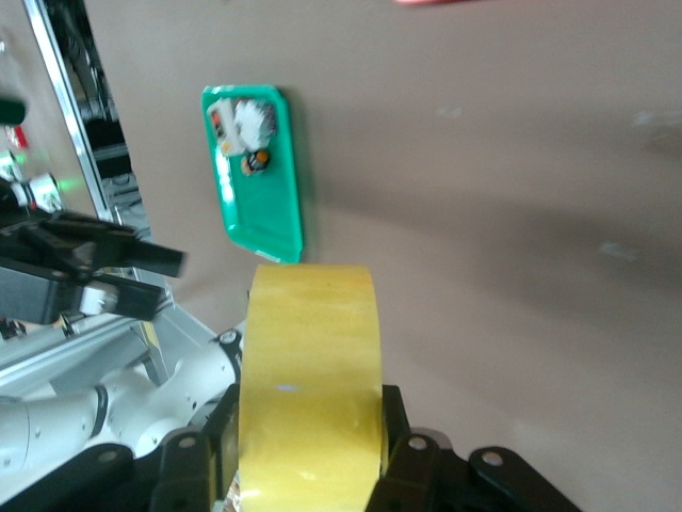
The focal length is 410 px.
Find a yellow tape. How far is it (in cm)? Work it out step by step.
Location: (311, 372)
Edge pixels: (241, 388), (380, 388)
Size in pixels = 380 - 241 = 139 px
Actual size ≈ 4.9 cm
Distance from the camera = focal length * actual size / size in pixels = 410 * 4.9 / 139 = 14.5 cm
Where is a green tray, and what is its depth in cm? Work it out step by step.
Location: (259, 205)
Edge pixels: (242, 85), (261, 255)
Size in pixels = sqrt((261 - 242)^2 + (255 - 85)^2) = 171 px
Actual size ≈ 33.8 cm
Distance from the camera = focal length * actual size / size in pixels = 410 * 33.8 / 171 = 81.0 cm
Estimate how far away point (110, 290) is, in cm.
29.1
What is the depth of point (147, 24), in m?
0.946
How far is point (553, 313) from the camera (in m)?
0.501
